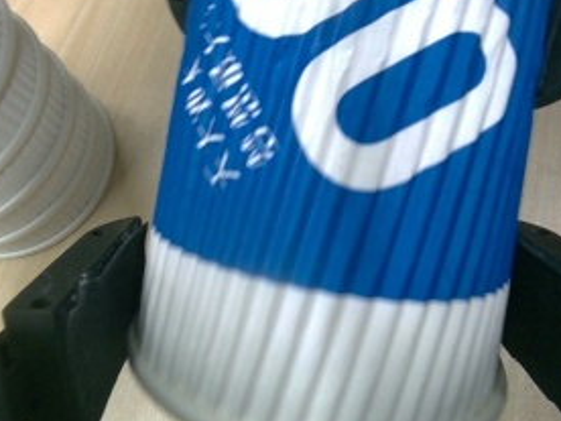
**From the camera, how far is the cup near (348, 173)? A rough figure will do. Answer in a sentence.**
I'd estimate 56 millimetres.

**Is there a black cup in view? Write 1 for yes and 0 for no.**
0

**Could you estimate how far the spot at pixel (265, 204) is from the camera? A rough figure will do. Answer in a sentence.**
The camera is 60 millimetres from the spot at pixel (265, 204).

